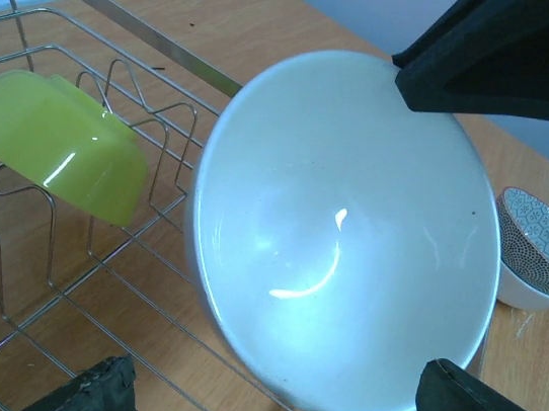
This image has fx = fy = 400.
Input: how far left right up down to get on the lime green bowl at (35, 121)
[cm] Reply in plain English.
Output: Approximately 12.3 centimeters to the left and 3.9 centimeters up.
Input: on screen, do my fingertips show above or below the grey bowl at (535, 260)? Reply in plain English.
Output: The fingertips appear below the grey bowl at (535, 260) in the 2D image.
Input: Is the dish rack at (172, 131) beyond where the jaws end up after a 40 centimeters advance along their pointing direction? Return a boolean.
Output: false
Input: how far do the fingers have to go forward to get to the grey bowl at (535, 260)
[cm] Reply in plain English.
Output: That'd be 21.5 centimeters.
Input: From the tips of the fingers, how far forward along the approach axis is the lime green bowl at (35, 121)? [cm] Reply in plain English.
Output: About 13.1 centimeters.
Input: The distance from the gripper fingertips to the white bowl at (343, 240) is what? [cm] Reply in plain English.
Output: My estimate: 9.8 centimeters.
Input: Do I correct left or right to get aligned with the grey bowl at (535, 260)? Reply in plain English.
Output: Right for the grey bowl at (535, 260).
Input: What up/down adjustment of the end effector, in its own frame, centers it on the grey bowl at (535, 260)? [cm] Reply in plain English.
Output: The gripper's vertical error to the grey bowl at (535, 260), expressed in its own frame, is 8.4 centimeters down.
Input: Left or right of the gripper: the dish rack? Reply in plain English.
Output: Left, as far as I can tell.
